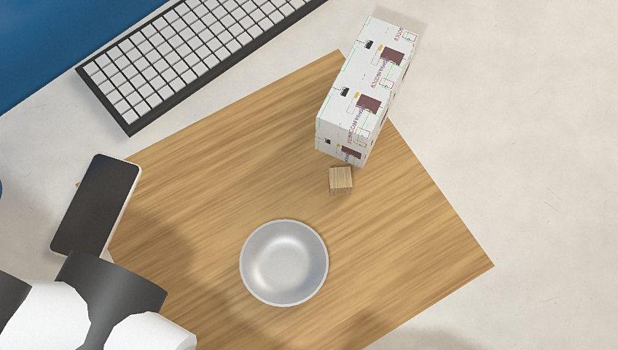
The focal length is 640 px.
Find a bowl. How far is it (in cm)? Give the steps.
Location: (283, 262)
Endpoints: (239, 263), (328, 263)
Apparent size = 328 − 239 = 89 px
True size ≈ 10.7 cm
Distance from the camera = focal length × true size / apparent size = 640 × 10.7 / 89 = 76.9 cm
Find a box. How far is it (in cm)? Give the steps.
Location: (364, 91)
Endpoints: (333, 155), (394, 25)
Apparent size = √((394 − 333)² + (155 − 25)²) = 144 px
True size ≈ 18.1 cm
Distance from the camera = focal length × true size / apparent size = 640 × 18.1 / 144 = 80.4 cm
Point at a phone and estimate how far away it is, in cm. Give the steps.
Location: (96, 206)
Endpoints: (72, 198), (119, 220)
Apparent size = √((119 − 72)² + (220 − 198)²) = 52 px
True size ≈ 6.9 cm
Distance from the camera = focal length × true size / apparent size = 640 × 6.9 / 52 = 84.9 cm
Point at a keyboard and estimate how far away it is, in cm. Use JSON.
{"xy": [182, 54], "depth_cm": 88.5}
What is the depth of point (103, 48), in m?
0.908
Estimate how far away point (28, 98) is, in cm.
87.8
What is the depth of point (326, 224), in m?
0.812
